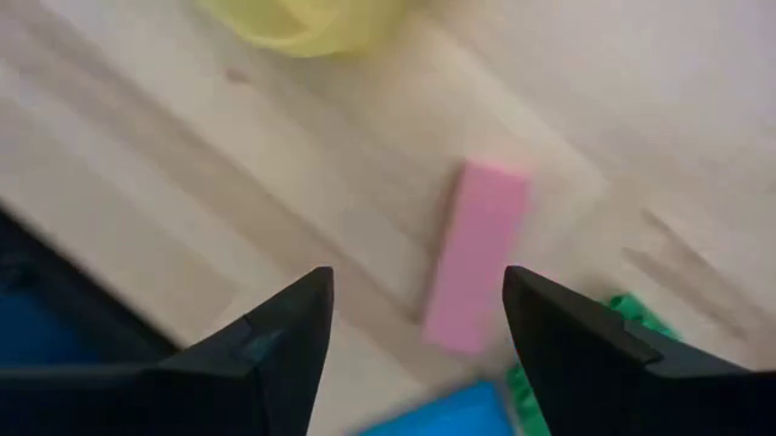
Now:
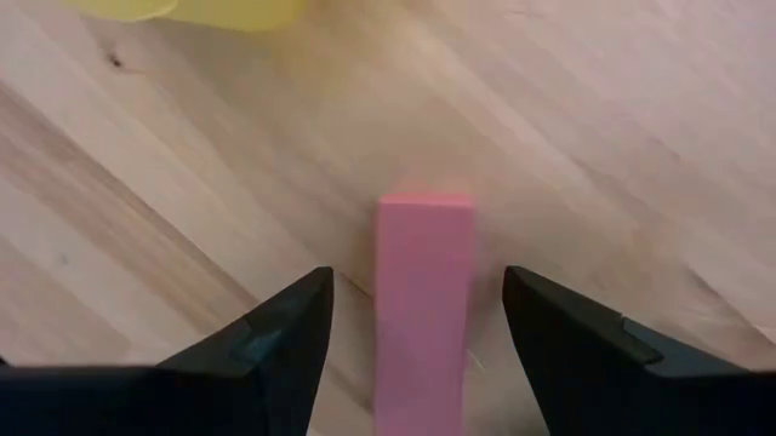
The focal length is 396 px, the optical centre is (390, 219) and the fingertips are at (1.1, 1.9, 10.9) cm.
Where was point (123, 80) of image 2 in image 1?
[237, 89]
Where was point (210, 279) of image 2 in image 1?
[306, 237]
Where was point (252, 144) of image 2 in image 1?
[341, 135]
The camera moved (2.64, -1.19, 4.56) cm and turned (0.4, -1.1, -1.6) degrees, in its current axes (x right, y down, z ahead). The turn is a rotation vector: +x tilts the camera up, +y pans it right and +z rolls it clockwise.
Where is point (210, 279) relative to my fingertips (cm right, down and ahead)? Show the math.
Match in image 1: (306, 237)
Lens distortion: small
Corrected for the turn = (306, 237) rotated by (-0.4, 1.1, 1.6) degrees = (313, 237)
Shift in x = 313 - 210 = 103 px
Pixels from centre = 313 - 390 = -77 px
Depth = (focal length × move right - pixels from centre × move ahead) / shift = (396 × 2.64 - (-77) × 4.56) / 103 = (1045.44 - (-351.12)) / 103 = 1396.56 / 103 = 13.6 cm
Right of the camera = (x - centre x) × depth / focal length = (210 - 390) × 13.6 / 396 = -6.2 cm
Down from the camera = (y - centre y) × depth / focal length = (279 - 219) × 13.6 / 396 = 2.1 cm
Offset = (right, down, depth) - fingertips = (-6.2, 2.1, 13.6) - (1.1, 1.9, 10.9) = (-7.3, 0.2, 2.7) cm
If I closed now, would that point be between the fingertips? no
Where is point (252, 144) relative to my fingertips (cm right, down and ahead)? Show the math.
Match in image 1: (341, 135)
Lens distortion: small
Corrected for the turn = (341, 135) rotated by (-0.4, 1.1, 1.6) degrees = (351, 137)
Shift in x = 351 - 252 = 99 px
Pixels from centre = 351 - 390 = -39 px
Depth = (focal length × move right - pixels from centre × move ahead) / shift = (396 × 2.64 - (-39) × 4.56) / 99 = (1045.44 - (-177.84)) / 99 = 1223.28 / 99 = 12.4 cm
Right of the camera = (x - centre x) × depth / focal length = (252 - 390) × 12.4 / 396 = -4.3 cm
Down from the camera = (y - centre y) × depth / focal length = (144 - 219) × 12.4 / 396 = -2.3 cm
Offset = (right, down, depth) - fingertips = (-4.3, -2.3, 12.4) - (1.1, 1.9, 10.9) = (-5.4, -4.2, 1.5) cm
If I closed now, would that point be between the fingertips? no
